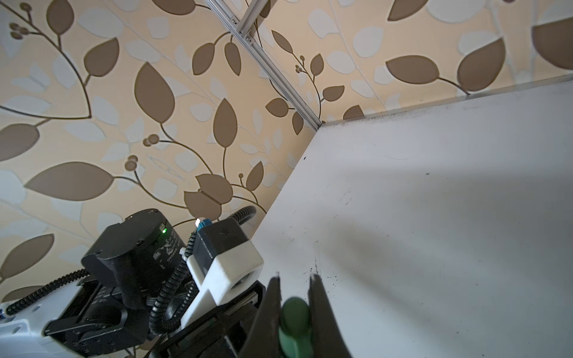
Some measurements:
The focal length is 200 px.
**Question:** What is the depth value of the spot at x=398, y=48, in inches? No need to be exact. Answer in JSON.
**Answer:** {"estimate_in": 17}

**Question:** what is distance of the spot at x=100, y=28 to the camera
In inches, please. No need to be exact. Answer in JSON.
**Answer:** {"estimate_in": 20}

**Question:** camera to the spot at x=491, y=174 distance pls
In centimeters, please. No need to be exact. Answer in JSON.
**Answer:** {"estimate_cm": 31}

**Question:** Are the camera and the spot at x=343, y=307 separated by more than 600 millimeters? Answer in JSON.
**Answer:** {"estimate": false}

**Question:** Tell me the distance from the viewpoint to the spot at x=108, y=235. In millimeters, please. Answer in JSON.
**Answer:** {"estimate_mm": 187}

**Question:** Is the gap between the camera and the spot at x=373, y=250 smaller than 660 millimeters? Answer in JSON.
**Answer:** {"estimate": true}

